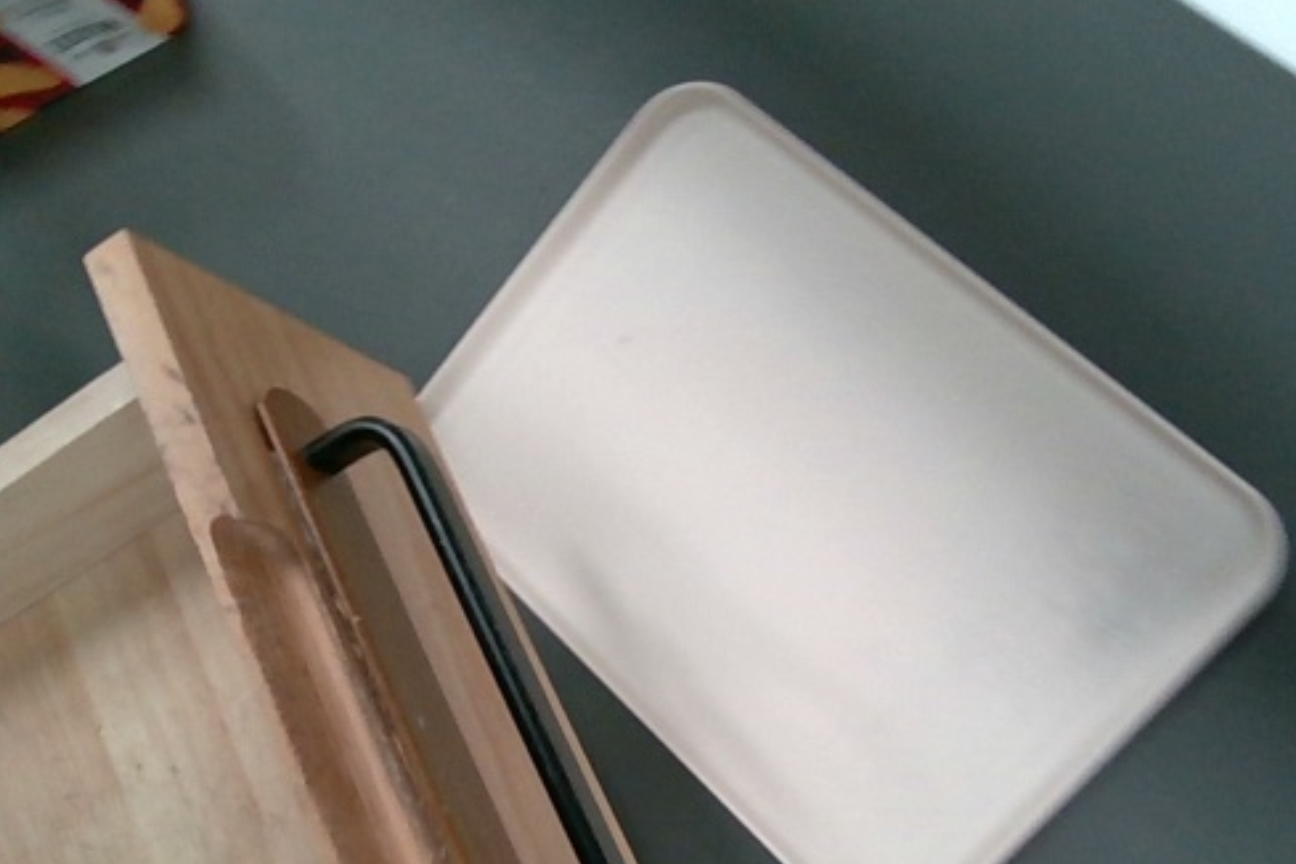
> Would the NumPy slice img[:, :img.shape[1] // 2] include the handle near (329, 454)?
Yes.
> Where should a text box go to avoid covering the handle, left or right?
Right.
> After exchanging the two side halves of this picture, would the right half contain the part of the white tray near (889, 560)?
No.
